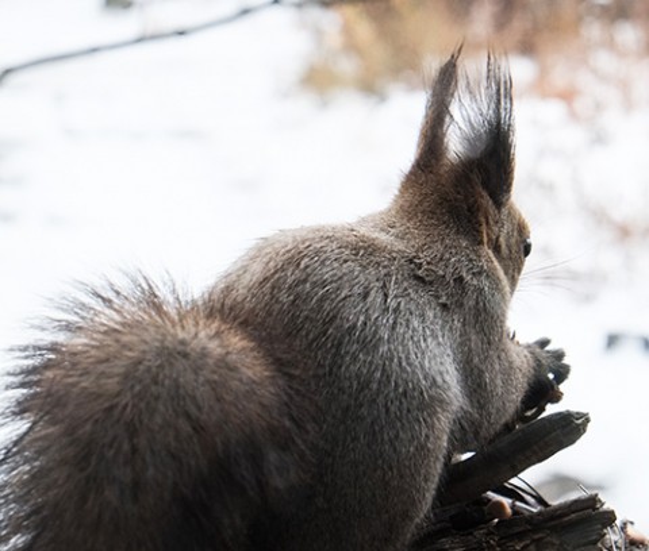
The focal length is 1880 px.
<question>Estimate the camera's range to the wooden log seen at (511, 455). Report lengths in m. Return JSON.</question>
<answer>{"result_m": 0.696}</answer>
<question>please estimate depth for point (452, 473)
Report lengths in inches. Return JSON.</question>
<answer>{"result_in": 27.7}</answer>
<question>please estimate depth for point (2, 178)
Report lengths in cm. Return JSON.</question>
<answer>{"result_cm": 94.2}</answer>
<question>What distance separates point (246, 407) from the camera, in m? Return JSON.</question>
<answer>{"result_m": 0.616}</answer>
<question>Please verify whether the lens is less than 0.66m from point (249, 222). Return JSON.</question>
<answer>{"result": false}</answer>
